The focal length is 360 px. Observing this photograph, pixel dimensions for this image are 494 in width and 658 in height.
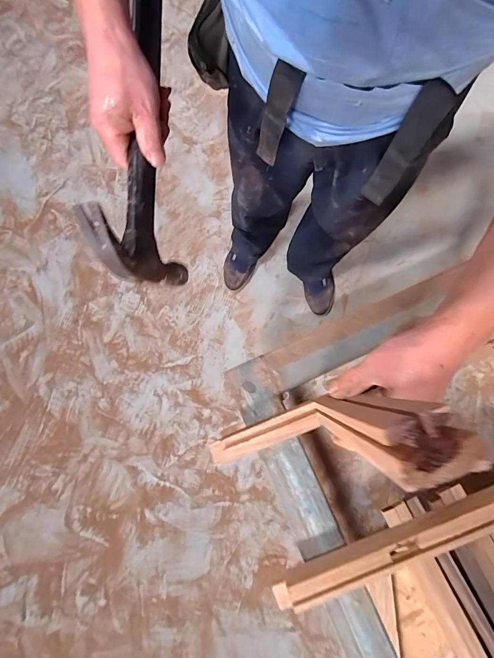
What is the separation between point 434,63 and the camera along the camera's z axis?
26.6cm

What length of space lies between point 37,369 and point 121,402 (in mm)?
299

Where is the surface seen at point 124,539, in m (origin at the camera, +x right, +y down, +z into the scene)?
(-0.355, 0.605, 1.138)

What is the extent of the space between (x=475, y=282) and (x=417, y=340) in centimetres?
6.8

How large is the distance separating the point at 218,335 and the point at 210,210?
451mm

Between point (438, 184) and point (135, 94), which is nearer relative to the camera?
point (135, 94)

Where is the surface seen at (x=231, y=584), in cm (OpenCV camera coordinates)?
(-4.0, 72.8, 112.0)

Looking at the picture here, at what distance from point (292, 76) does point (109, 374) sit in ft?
3.531

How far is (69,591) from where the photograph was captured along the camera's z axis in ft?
3.685

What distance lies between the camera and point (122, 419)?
1189 millimetres

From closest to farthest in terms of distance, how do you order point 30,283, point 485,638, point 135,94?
point 135,94 → point 485,638 → point 30,283

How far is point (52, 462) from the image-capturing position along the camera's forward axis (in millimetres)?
1180

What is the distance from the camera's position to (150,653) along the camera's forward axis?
110.3 centimetres

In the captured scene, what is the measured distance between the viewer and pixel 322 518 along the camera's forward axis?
18.19 inches

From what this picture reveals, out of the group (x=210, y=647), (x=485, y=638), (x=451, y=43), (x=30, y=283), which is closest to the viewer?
(x=451, y=43)

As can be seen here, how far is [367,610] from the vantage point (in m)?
0.447

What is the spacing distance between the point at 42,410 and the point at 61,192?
75.4cm

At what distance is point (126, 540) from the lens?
113.8 centimetres

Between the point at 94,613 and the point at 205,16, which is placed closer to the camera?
the point at 205,16

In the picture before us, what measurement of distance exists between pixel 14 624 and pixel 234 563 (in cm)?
62.3

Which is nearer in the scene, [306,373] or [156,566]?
[306,373]

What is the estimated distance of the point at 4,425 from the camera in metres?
1.200

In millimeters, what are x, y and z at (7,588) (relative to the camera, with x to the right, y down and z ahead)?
(-673, 724, 1129)
